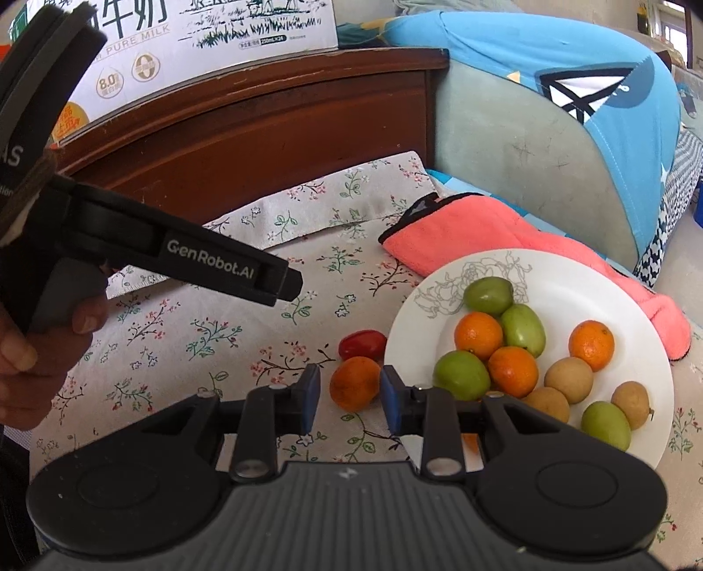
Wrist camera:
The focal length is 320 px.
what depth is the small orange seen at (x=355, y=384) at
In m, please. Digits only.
0.170

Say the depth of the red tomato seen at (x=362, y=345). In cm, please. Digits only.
19.8

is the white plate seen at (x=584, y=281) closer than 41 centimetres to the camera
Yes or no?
yes

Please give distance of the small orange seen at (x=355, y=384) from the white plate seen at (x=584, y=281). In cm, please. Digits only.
19.2

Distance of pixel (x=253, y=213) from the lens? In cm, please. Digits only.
31.4

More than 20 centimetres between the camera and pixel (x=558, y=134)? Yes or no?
yes

